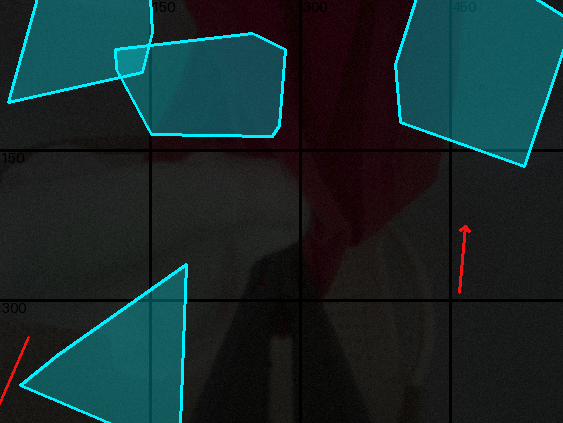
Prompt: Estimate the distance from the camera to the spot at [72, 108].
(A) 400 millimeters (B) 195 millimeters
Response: (B) 195 millimeters

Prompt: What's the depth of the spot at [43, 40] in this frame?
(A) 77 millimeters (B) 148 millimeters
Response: (B) 148 millimeters

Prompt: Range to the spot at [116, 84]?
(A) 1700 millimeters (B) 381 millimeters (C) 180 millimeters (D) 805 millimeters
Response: (C) 180 millimeters

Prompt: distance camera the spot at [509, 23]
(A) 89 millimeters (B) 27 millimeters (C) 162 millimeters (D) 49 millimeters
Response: (C) 162 millimeters

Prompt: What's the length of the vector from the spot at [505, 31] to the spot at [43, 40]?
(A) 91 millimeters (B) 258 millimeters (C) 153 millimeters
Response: (B) 258 millimeters

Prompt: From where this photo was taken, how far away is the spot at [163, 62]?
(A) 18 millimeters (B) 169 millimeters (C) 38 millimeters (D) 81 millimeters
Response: (B) 169 millimeters

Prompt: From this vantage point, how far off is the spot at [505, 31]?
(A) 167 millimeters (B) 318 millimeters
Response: (A) 167 millimeters

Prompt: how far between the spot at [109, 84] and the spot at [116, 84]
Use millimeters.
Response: 4 millimeters

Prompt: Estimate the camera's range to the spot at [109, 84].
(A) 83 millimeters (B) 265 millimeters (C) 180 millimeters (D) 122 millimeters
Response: (C) 180 millimeters

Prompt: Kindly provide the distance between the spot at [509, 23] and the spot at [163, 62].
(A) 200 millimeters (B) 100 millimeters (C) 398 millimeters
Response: (A) 200 millimeters

